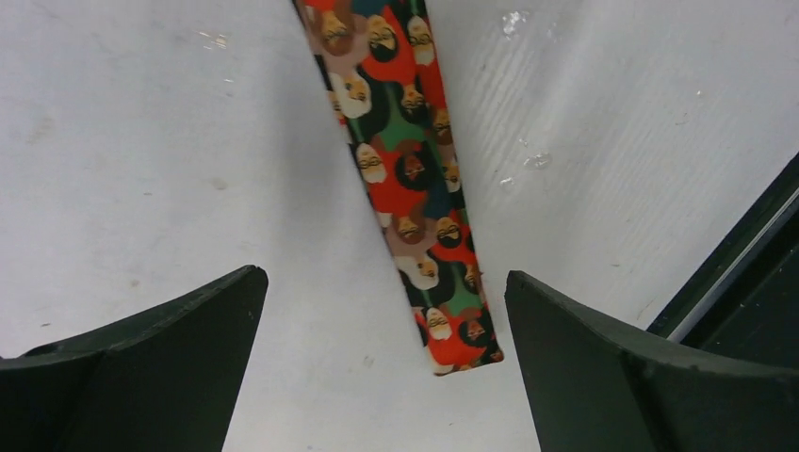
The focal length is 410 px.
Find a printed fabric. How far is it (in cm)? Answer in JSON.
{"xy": [370, 35], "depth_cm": 15.7}
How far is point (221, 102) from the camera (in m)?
0.175
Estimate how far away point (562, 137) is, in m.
0.182
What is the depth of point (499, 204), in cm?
19.6
